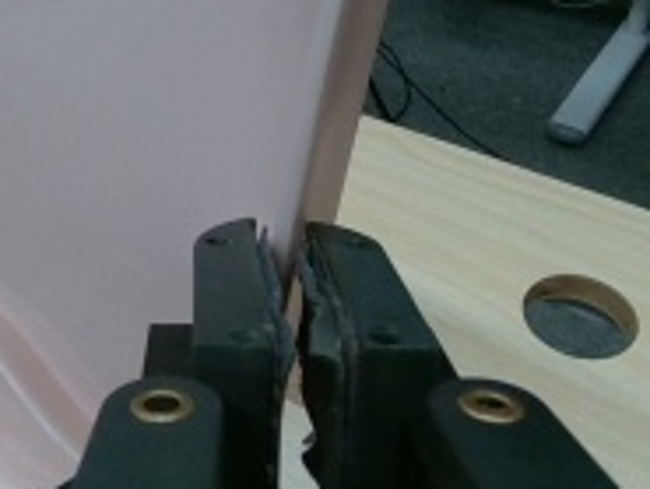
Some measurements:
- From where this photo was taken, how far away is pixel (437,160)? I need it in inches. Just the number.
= 17.7
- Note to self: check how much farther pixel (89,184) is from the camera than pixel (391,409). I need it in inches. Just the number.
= 3.6
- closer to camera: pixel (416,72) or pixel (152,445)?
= pixel (152,445)
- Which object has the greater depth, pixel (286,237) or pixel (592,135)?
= pixel (592,135)
